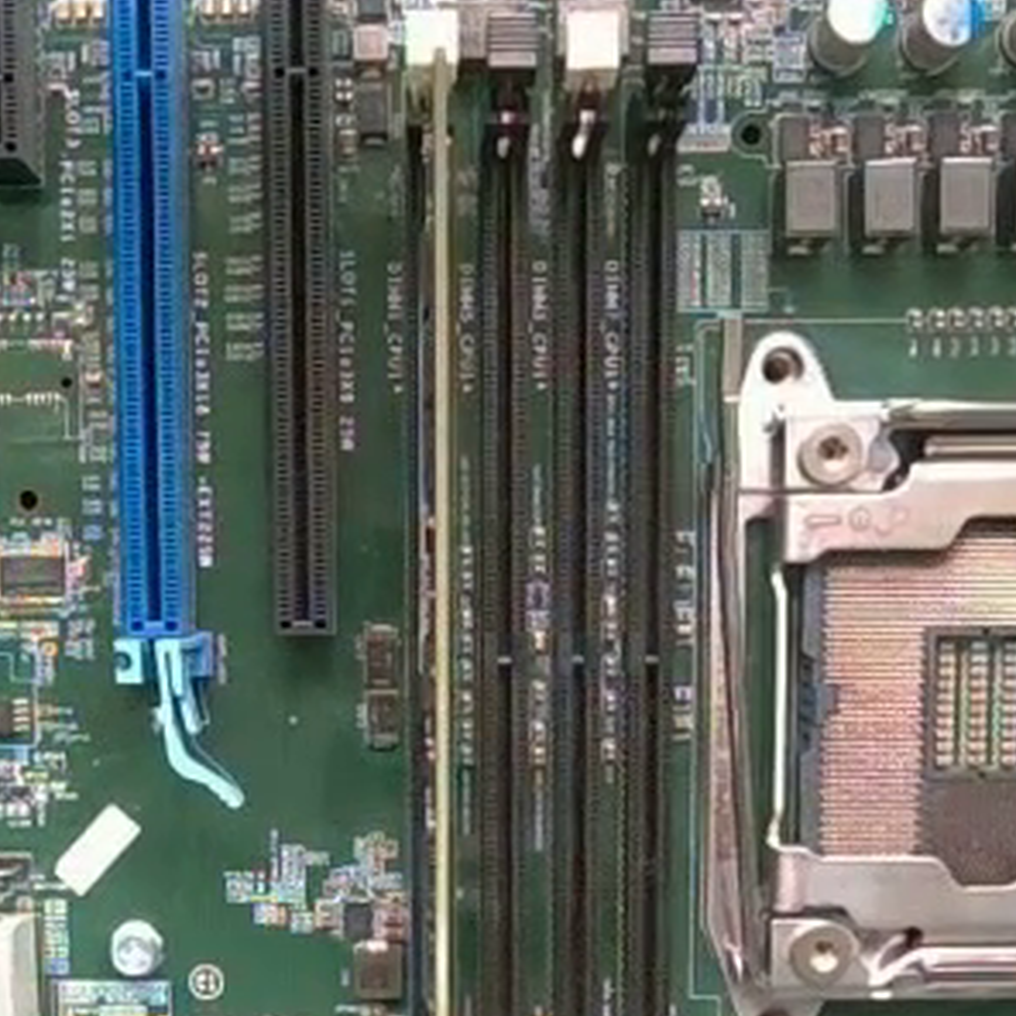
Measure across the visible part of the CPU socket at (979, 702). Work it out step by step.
Actual span ≈ 8.4 cm
Endpoints: (979, 403), (979, 997)
Span in the image = 997 - 403 = 594 px
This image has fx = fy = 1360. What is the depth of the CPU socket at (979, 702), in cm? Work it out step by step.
Depth = focal length * actual span / span in the image = 1360 * 8.4 / 594 = 19.2 cm
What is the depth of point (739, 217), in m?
0.190
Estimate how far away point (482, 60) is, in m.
0.181
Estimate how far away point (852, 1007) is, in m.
0.198
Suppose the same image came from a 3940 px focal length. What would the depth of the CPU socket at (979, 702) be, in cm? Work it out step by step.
Depth = focal length * actual span / span in the image = 3940 * 8.4 / 594 = 55.7 cm
